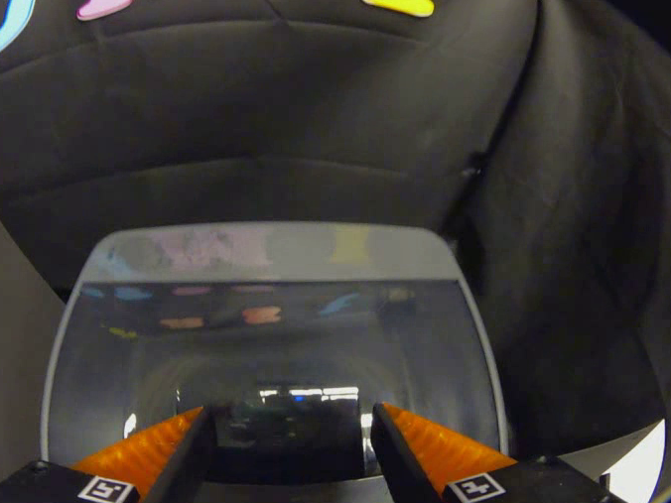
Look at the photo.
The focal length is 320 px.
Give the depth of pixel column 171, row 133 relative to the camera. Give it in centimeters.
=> 42.6 centimeters
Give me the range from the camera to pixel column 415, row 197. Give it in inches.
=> 25.2 inches
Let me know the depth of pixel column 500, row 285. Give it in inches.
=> 24.1 inches
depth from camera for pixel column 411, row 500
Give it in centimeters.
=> 7.0 centimeters
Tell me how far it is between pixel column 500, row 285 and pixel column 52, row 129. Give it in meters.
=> 0.916 meters
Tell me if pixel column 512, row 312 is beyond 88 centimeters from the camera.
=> nope
